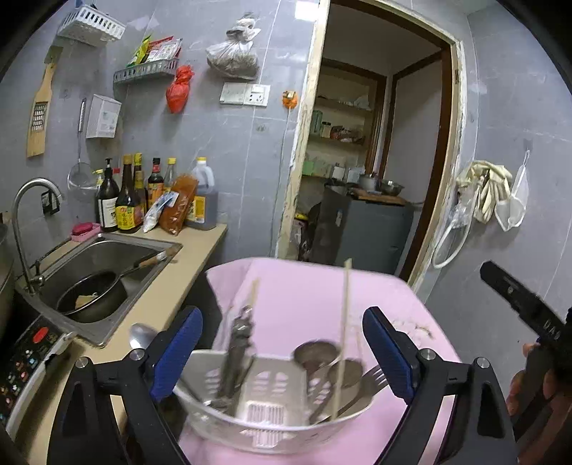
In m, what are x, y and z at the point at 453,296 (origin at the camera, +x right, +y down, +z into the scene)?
(0.821, 0.227, 0.801)

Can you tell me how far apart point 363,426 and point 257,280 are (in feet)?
1.194

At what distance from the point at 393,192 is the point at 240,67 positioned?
118.1cm

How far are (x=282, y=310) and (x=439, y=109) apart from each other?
1.481 metres

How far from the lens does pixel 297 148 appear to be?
2.423 feet

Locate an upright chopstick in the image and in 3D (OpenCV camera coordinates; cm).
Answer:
(343,322), at (12.9, 15.5, 44.0)

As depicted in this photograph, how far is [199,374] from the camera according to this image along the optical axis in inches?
7.06

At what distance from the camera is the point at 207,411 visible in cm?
13.0

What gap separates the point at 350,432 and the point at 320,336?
20.0 centimetres

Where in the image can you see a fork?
[374, 374]

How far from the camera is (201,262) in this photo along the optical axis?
0.552 metres

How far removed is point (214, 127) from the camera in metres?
0.683

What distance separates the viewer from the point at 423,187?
46.08 inches

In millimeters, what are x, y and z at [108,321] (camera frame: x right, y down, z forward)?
(-320, 133, 293)

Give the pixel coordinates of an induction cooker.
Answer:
(25,361)

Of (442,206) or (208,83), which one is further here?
(442,206)

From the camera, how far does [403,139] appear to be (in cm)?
141.5

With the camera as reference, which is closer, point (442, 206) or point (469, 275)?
point (469, 275)

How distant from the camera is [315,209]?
1.816 m

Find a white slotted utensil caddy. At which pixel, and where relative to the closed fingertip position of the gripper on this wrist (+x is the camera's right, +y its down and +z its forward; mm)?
[271,408], offset (-14, 172, 101)

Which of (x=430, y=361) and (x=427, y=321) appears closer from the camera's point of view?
(x=430, y=361)

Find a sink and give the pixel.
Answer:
(104, 260)

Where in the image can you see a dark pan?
(93, 300)
